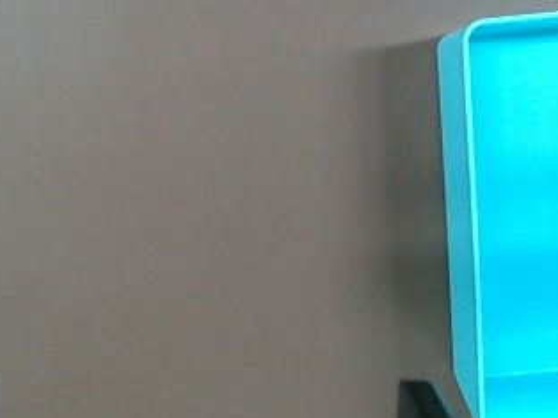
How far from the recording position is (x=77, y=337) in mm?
600

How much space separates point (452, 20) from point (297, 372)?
32.6 centimetres

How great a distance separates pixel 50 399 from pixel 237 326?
177 millimetres

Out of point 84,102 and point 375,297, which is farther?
point 375,297

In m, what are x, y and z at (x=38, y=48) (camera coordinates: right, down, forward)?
(-0.197, -0.131, 0.546)

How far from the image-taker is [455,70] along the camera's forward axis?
1.669 ft

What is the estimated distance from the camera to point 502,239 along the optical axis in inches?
23.45

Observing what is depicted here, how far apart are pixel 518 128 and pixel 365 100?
0.426 ft

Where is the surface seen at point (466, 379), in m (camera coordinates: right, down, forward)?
(0.149, 0.135, 0.570)

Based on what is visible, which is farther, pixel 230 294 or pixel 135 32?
pixel 230 294

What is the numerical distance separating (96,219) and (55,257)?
4.9 cm

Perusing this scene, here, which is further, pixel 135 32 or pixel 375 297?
pixel 375 297

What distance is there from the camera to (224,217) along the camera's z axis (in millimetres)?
583

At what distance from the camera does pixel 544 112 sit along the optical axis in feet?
1.882

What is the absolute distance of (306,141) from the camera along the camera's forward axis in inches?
22.50

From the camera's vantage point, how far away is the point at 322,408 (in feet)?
2.044

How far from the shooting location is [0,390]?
0.607 meters

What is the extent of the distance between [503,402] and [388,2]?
0.339 meters

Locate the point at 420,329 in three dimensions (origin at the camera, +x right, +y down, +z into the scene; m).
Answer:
(0.121, 0.103, 0.611)

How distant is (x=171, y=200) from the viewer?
577 mm

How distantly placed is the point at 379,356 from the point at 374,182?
0.504ft
